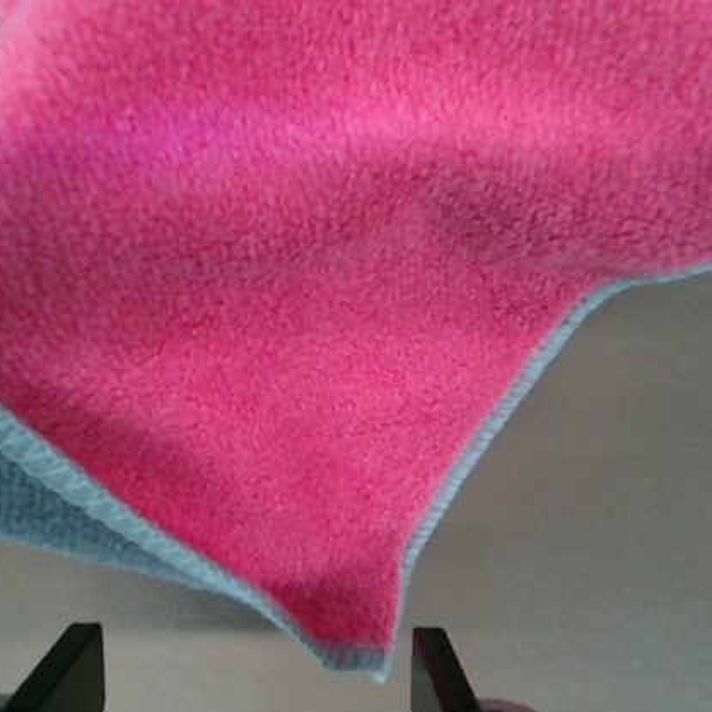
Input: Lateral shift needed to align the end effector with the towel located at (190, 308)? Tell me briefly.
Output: From here, 1.0 centimetres to the left.
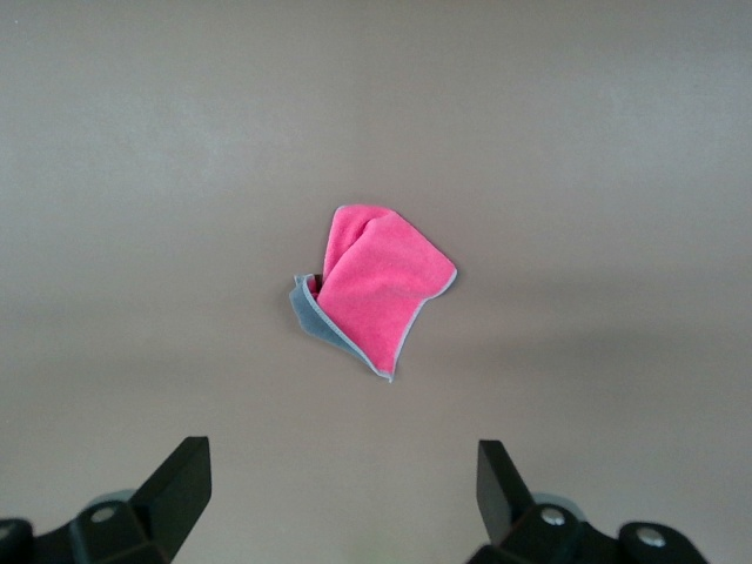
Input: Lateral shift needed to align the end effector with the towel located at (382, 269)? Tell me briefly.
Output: From here, 1.8 centimetres to the right.
